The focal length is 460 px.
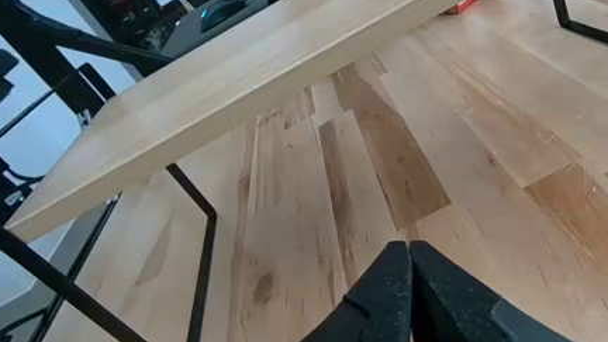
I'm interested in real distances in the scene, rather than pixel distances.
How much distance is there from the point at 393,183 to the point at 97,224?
453 mm

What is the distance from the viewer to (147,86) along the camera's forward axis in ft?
1.231

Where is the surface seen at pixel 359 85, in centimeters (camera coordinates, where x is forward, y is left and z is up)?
(56.0, -7.0, 10.5)

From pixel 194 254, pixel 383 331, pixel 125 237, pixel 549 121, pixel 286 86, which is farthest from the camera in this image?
pixel 125 237

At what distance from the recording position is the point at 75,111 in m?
0.753

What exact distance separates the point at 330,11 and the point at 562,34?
270 millimetres

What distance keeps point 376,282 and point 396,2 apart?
175 mm

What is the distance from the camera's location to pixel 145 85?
0.384 metres

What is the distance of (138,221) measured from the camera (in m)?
0.583

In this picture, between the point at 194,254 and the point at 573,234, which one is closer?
the point at 573,234

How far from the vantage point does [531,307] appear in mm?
217

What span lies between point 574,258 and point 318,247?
18.4cm

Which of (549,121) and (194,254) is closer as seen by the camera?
(549,121)

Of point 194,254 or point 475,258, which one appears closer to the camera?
point 475,258

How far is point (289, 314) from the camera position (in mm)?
311

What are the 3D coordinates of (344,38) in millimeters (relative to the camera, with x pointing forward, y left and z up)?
(214, -19, 62)

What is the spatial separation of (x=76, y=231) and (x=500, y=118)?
57.6 centimetres

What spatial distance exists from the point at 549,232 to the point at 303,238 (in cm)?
19.0

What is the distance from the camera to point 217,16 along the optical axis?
1.152 metres

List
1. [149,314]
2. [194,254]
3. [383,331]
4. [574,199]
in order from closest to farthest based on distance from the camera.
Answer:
[383,331] → [574,199] → [149,314] → [194,254]

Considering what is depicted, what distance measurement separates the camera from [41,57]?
2.329 ft

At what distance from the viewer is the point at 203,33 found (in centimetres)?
111.8

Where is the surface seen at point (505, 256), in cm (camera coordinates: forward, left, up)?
(24.9, -11.6, -4.9)
